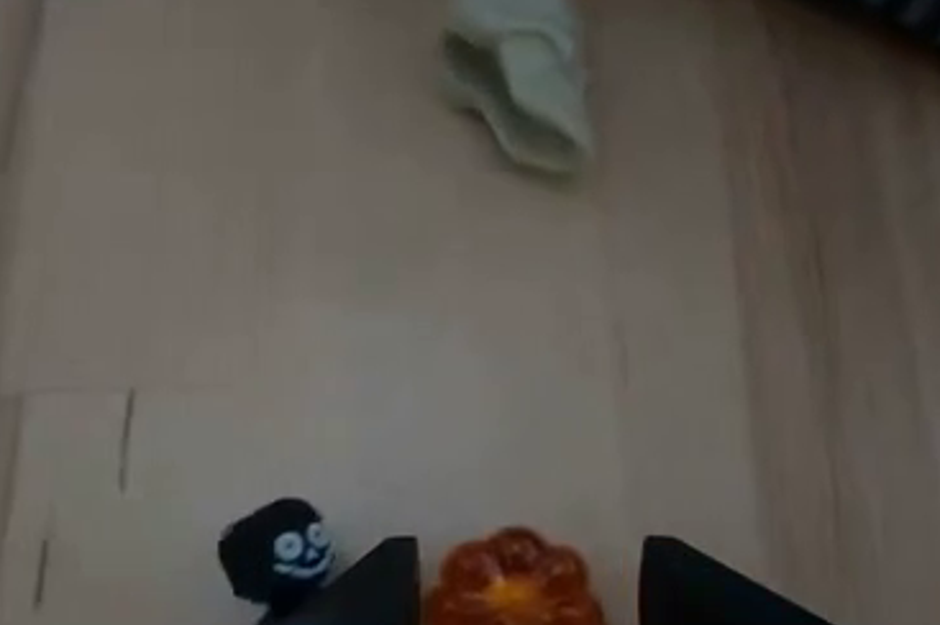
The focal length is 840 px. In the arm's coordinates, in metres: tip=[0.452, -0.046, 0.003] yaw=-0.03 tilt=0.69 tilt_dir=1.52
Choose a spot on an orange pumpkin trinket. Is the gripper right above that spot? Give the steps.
Orange pumpkin trinket: pixel (516, 613)
Where the gripper would land: (526, 576)
Offset right in the image ≈ -0.001 m
Offset up in the image ≈ -0.005 m
Image right, in the arm's axes = (cos(yaw), sin(yaw)) = (cos(-0.03), sin(-0.03)) = (1.000, -0.030)
Image up, in the arm's axes = (-sin(yaw), cos(yaw)) = (0.030, 1.000)
Move = offset right · image right + offset up · image up = -0.001 · (1.000, -0.030) + (-0.005) · (0.030, 1.000) = (-0.001, -0.005) m
New position = tip + move = (0.452, -0.046) + (-0.001, -0.005) = (0.451, -0.051) m
Distance to move = √((-0.001)² + (-0.005)²) = 0.005 m
Lined up (within 0.02 m)? 0.005 < 0.02, so yes
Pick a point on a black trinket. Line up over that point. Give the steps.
Black trinket: pixel (280, 551)
Where the gripper would land: (526, 576)
Offset right in the image ≈ -0.031 m
Offset up in the image ≈ 0.001 m
Image right, in the arm's axes = (cos(yaw), sin(yaw)) = (cos(-0.03), sin(-0.03)) = (1.000, -0.030)
Image up, in the arm's axes = (-sin(yaw), cos(yaw)) = (0.030, 1.000)
Move = offset right · image right + offset up · image up = -0.031 · (1.000, -0.030) + 0.001 · (0.030, 1.000) = (-0.031, 0.002) m
New position = tip + move = (0.452, -0.046) + (-0.031, 0.002) = (0.421, -0.044) m
Distance to move = √((-0.031)² + 0.002²) = 0.031 m
Lined up before moving (within 0.02 m)? 0.031 ≥ 0.02, so no
